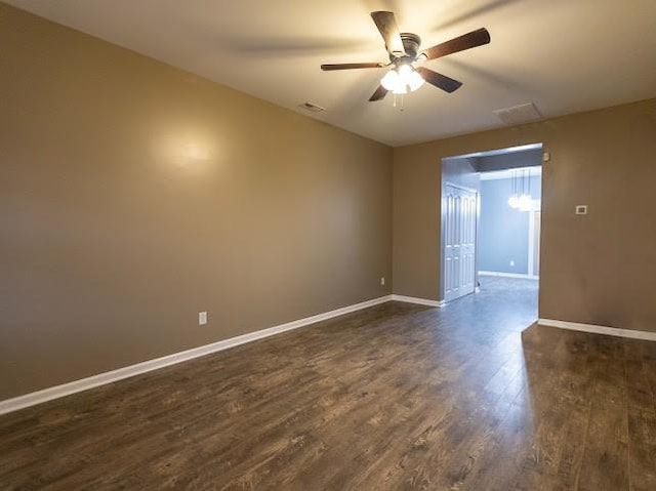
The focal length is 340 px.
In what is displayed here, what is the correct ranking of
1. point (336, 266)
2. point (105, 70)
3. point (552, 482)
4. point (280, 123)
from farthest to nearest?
1. point (336, 266)
2. point (280, 123)
3. point (105, 70)
4. point (552, 482)

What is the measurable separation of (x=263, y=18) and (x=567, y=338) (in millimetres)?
4486

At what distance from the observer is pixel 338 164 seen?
4887mm

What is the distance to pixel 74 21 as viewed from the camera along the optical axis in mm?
2439

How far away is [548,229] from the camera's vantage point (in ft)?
14.6

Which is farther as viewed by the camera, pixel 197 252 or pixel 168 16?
pixel 197 252

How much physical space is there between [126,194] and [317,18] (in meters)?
2.05

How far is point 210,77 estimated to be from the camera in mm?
3295

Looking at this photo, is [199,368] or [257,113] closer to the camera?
[199,368]

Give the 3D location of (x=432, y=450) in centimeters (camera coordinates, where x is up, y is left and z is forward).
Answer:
(-117, -60, 192)

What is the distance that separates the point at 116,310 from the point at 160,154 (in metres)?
1.40

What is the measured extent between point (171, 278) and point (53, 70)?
181 centimetres

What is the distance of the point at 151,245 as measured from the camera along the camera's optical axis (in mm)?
3004

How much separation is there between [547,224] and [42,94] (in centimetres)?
543

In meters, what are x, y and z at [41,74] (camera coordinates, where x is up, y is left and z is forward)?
(1.23, 2.05, 2.41)

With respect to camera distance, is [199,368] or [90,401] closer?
[90,401]

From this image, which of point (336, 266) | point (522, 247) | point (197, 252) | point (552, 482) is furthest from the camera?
point (522, 247)

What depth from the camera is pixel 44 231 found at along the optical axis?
2441 millimetres

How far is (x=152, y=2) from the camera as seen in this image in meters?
2.24

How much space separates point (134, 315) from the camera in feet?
9.56

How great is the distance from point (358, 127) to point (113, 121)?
309 centimetres

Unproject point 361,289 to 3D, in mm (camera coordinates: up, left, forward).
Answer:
(-707, -534, 5391)

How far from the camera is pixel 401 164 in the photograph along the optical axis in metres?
5.89
